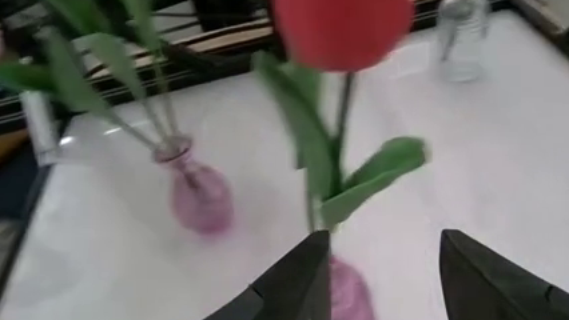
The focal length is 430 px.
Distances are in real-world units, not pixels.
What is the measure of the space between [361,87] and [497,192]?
0.886 ft

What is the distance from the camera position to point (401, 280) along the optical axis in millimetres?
387

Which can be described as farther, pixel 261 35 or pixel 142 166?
pixel 261 35

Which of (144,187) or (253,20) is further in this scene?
(253,20)

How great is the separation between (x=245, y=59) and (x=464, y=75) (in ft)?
1.142

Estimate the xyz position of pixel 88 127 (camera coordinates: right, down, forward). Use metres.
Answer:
(-0.305, -0.051, 0.727)

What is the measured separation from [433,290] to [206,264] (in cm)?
23.4

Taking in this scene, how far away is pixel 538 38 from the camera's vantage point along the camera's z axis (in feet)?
2.014

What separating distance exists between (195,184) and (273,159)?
132mm

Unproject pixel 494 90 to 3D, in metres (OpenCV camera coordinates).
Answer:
(0.284, -0.095, 0.551)

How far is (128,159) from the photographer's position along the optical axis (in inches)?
25.07

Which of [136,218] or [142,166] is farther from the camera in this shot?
[142,166]

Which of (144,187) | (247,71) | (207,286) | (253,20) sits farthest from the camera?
(253,20)

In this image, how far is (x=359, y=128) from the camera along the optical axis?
1.846 ft

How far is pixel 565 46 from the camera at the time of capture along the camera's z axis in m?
0.565

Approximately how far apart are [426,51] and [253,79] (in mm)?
281

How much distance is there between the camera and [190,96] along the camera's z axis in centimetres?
72.2

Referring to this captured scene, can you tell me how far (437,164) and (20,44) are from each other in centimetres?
42.2

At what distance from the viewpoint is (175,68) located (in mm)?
748

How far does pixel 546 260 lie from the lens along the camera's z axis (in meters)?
0.360

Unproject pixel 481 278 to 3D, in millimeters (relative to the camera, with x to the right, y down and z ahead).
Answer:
(36, 21, 73)

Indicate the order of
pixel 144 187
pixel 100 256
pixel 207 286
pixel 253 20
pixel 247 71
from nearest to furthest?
pixel 207 286 < pixel 100 256 < pixel 144 187 < pixel 247 71 < pixel 253 20

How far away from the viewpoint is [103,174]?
625 mm
